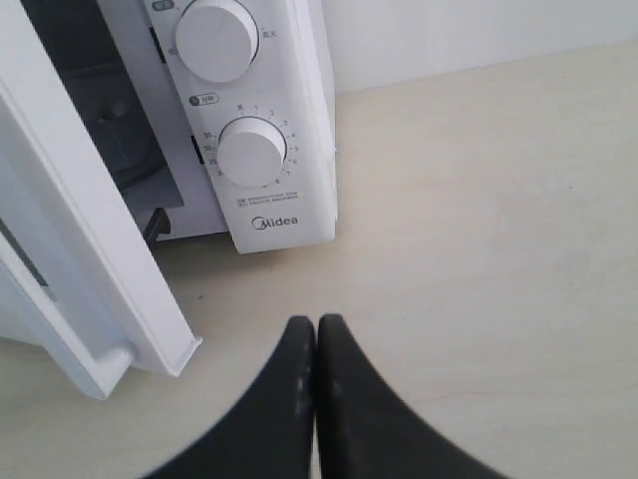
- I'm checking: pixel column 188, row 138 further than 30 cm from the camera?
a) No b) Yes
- b)
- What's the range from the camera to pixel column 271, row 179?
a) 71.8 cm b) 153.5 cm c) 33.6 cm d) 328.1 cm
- c)
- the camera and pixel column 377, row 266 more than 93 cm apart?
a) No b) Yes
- a)
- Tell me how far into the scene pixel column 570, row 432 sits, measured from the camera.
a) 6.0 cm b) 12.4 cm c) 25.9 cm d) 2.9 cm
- c)
